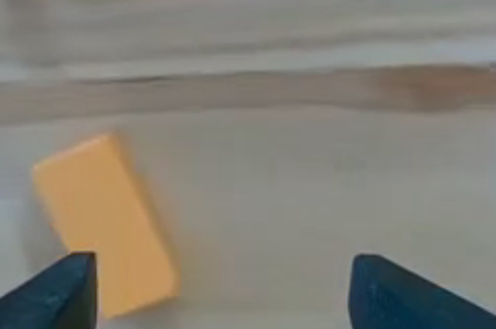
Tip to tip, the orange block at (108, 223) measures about 6.4 cm.
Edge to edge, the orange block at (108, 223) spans 3.6 cm.
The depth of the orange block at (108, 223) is 24.0 cm.
